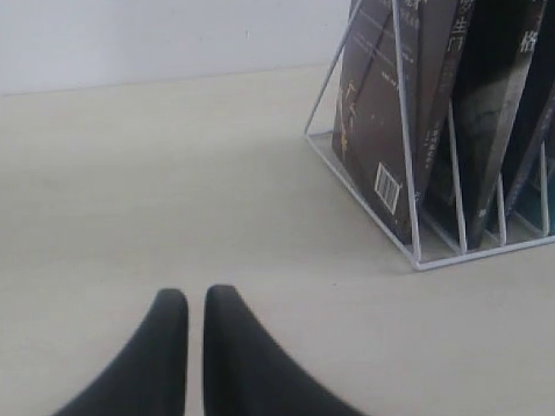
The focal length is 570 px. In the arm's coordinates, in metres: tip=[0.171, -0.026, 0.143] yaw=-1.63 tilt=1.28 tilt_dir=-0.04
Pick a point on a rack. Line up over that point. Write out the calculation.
Rack: at (434, 250)
Where the gripper would land: below the image
Error right in the image ~ 0.161 m
Error up in the image ~ 0.230 m
Image right, in the arm's axes = (cos(yaw), sin(yaw)) = (cos(-1.63), sin(-1.63)) = (-0.059, -0.998)
Image up, in the arm's axes = (-sin(yaw), cos(yaw)) = (0.998, -0.059)
Move = error right * image right + error up * image up = 0.161 * (-0.059, -0.998) + 0.230 * (0.998, -0.059) = (0.220, -0.174) m
New position = tip + move = (0.171, -0.026) + (0.220, -0.174) = (0.391, -0.200) m
Distance to move = sqrt(0.220**2 + (-0.174)**2) = 0.280 m
Already lined up (within 0.02 m)? 0.280 >= 0.02, so no
